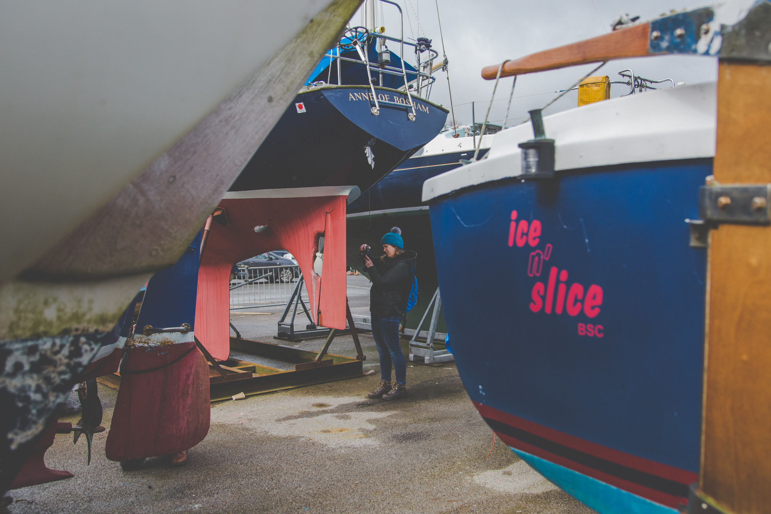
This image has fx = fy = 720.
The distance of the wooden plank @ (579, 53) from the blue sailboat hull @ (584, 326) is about 0.9 m.
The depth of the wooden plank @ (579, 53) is 2.3 m.
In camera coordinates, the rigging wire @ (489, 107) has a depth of 2.7 m.
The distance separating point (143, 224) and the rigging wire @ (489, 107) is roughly 1.3 m.
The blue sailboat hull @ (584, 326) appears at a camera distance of 2.3 m.
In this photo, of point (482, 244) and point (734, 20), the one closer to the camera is point (734, 20).
